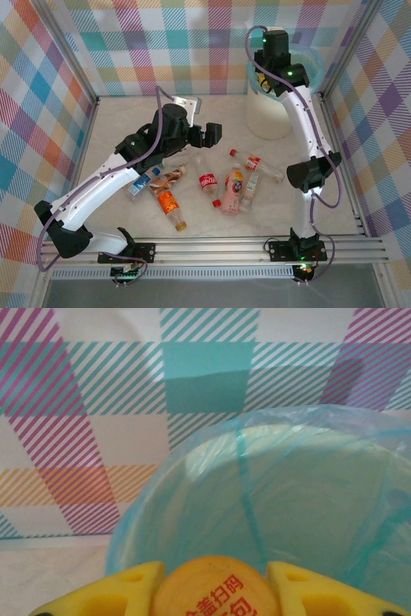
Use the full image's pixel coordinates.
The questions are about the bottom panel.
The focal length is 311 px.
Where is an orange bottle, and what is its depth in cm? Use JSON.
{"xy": [213, 588], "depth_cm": 7.2}
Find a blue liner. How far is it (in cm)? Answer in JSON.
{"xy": [340, 501], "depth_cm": 28.8}
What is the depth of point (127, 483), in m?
0.44
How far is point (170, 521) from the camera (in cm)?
27.0
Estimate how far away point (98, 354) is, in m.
0.29
